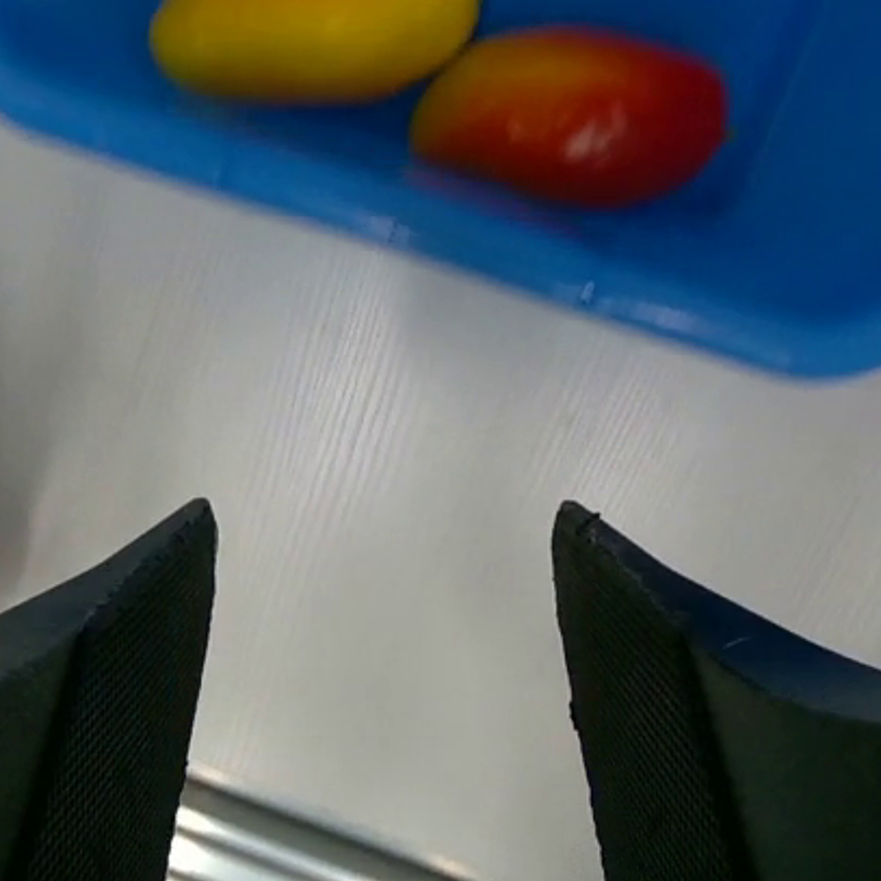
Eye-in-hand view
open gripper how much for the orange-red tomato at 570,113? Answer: 61 mm.
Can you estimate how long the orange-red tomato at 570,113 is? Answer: 107 mm.
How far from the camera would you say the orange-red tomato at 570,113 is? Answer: 295 mm.
